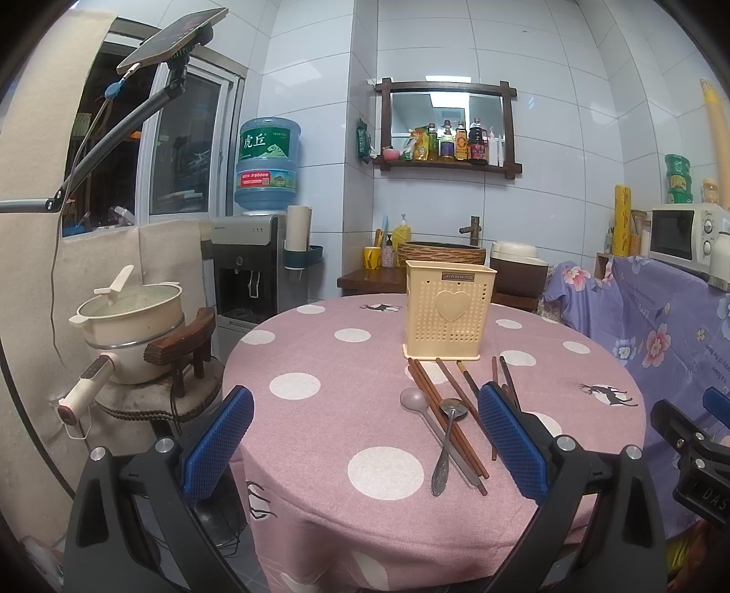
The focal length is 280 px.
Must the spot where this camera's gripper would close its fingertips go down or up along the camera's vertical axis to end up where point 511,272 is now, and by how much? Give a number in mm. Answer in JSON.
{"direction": "up", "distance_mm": 153}

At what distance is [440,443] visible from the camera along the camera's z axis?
0.26m

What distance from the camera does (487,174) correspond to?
1227mm

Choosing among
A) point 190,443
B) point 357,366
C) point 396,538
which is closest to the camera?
point 190,443

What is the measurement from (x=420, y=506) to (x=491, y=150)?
1431 mm

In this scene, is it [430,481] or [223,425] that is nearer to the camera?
[223,425]

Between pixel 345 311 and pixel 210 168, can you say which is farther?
pixel 210 168

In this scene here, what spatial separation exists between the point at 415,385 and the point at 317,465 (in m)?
0.19

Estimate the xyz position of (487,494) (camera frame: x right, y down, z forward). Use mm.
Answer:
(107, 167, 189)

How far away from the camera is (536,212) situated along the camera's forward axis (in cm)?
119.6

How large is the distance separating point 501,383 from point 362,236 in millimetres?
1096

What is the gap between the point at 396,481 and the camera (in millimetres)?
214

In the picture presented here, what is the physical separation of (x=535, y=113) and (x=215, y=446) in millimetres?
1733

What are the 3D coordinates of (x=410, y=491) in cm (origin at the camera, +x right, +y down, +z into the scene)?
(3.9, 16.1, 20.2)

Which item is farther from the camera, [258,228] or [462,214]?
[462,214]

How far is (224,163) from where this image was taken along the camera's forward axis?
3.388 ft

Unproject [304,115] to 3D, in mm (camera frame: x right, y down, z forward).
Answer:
(-277, -863, 1034)

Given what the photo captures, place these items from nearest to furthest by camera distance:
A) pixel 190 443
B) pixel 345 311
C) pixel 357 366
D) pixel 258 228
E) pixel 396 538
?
pixel 190 443 < pixel 396 538 < pixel 357 366 < pixel 345 311 < pixel 258 228

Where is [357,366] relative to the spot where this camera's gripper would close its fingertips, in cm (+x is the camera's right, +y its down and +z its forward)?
(-1.2, 6.0, 29.7)

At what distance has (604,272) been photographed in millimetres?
1054

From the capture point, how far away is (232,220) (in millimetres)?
942

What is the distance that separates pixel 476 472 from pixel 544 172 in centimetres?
149.3

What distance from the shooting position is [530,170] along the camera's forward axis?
1.14m

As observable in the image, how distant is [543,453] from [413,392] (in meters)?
0.28

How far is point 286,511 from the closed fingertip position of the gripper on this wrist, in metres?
0.17

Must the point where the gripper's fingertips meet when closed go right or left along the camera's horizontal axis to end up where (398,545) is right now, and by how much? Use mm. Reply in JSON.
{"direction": "right", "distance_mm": 25}

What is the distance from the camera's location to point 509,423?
79 mm
